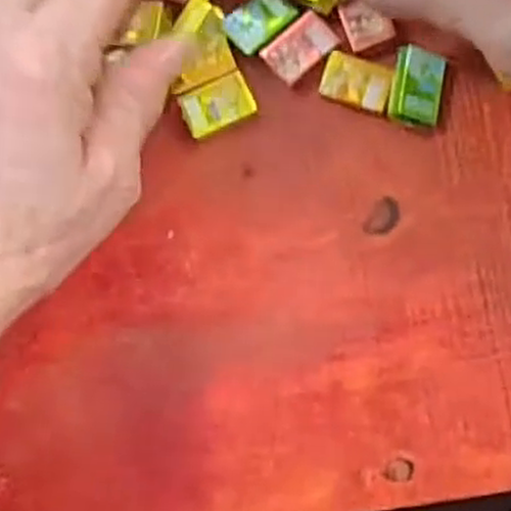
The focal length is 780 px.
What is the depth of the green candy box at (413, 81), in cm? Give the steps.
Edge pixels: (424, 48), (411, 124)
Actual size ≈ 2.7 cm
Size in pixels = √((424 - 411)² + (124 - 48)²) = 77 px
Distance = focal length · actual size / size in pixels = 780 · 2.7 / 77 = 27.4 cm
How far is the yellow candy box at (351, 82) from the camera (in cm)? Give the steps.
Edge pixels: (322, 72), (390, 93)
Actual size ≈ 2.5 cm
Size in pixels = √((390 - 322)² + (93 - 72)²) = 71 px
Distance = focal length · actual size / size in pixels = 780 · 2.5 / 71 = 27.5 cm
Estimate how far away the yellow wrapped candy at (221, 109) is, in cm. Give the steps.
Edge pixels: (183, 120), (251, 89)
Actual size ≈ 2.7 cm
Size in pixels = √((251 - 183)² + (120 - 89)²) = 75 px
Distance = focal length · actual size / size in pixels = 780 · 2.7 / 75 = 28.1 cm
